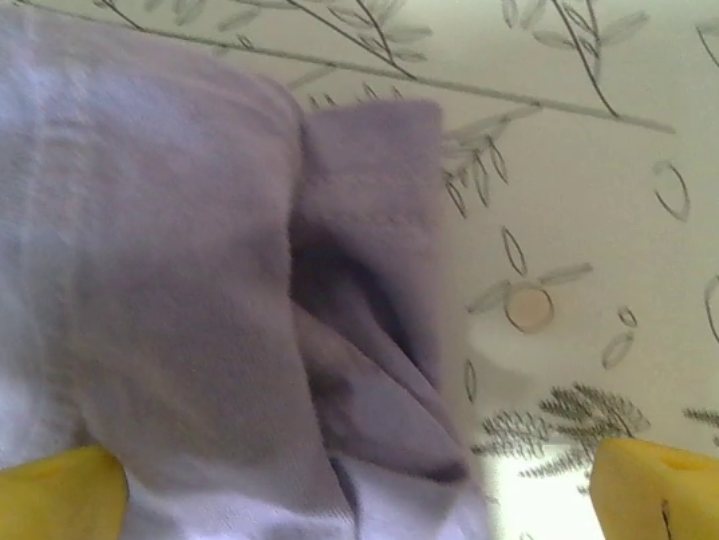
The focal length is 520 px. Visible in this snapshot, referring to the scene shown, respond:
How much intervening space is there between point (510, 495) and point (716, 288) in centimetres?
5.7

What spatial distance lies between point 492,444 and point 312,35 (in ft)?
0.29

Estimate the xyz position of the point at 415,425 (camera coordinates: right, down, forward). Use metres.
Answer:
(0.010, 0.028, 0.096)

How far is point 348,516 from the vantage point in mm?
95

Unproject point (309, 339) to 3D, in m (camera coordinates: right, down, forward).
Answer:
(-0.009, 0.013, 0.096)

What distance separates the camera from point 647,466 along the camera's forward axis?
7.9 centimetres

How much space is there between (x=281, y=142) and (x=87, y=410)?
0.188ft

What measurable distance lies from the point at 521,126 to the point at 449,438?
60mm

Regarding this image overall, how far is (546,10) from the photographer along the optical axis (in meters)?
0.10

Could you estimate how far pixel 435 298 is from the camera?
0.10 metres

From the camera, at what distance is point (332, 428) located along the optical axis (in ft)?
0.32

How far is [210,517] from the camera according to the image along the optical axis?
93 millimetres

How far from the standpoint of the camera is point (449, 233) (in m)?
0.10

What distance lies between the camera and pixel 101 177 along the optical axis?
0.278ft

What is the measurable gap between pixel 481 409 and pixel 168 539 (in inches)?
2.54

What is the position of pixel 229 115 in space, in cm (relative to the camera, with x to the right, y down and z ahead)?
(-2.2, -2.6, 8.9)

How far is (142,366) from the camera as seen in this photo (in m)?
0.09

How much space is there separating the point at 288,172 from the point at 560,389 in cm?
6.7
